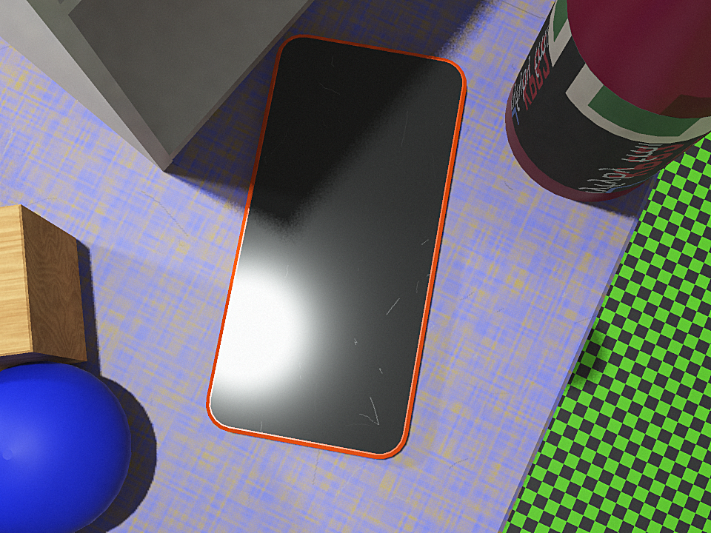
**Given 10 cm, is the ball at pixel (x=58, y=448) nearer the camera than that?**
Nope

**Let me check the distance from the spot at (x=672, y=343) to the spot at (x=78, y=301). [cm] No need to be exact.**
94 cm

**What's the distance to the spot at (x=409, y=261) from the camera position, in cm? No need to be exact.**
35 cm

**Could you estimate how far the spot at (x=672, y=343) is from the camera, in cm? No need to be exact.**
114 cm

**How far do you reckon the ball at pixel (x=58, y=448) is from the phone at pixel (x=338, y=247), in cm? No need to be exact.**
12 cm

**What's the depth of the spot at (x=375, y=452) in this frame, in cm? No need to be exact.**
34 cm

